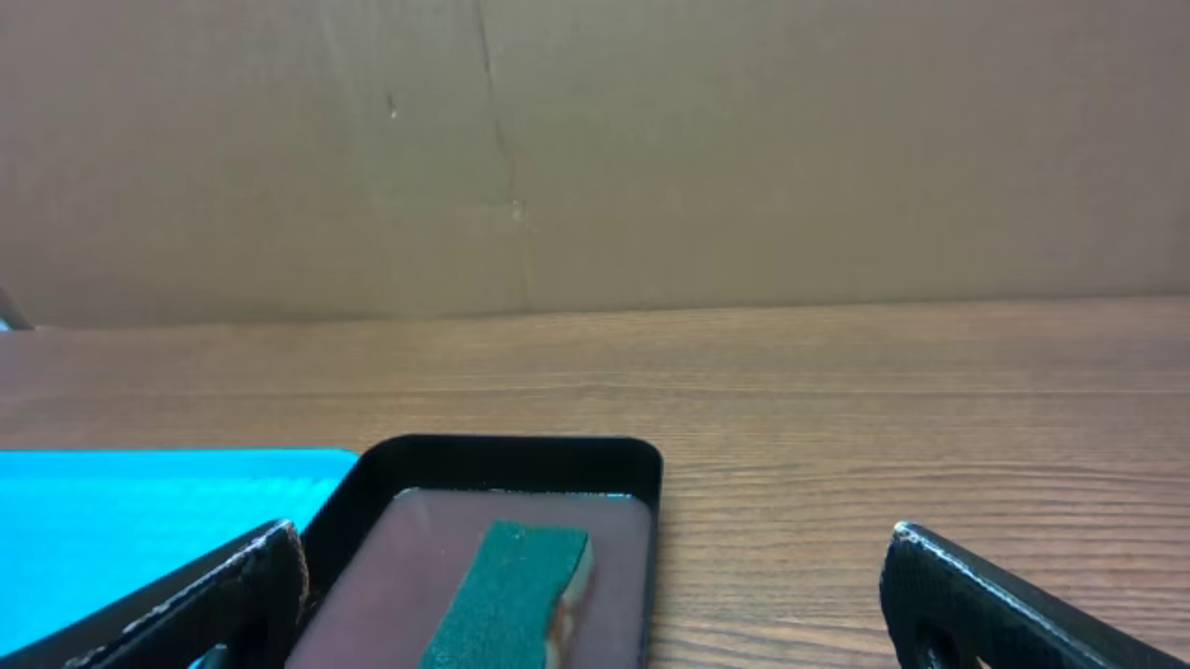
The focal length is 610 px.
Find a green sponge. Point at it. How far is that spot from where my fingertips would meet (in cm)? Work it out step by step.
Where the fingertips would meet: at (588, 553), depth ≈ 9.5 cm
Green sponge: at (506, 625), depth ≈ 26.4 cm
Ahead = object depth - fingertip depth = 26.4 - 9.5 = 16.9 cm
Right of the fingertips ≈ -3.6 cm
Down from the fingertips ≈ 9.4 cm
Straight-line distance = sqrt(ahead^2 + right^2 + down^2) = sqrt(16.9^2 + (-3.6)^2 + 9.4^2) = 19.7 cm
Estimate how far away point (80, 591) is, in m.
0.345
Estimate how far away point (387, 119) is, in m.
0.582
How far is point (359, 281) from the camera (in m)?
0.680
